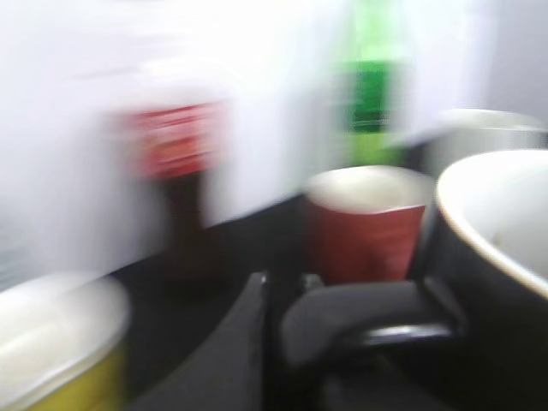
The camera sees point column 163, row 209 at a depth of 30.8 cm.
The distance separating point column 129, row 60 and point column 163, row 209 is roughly 12.1 cm.
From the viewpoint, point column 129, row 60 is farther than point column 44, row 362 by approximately 14.2 cm.
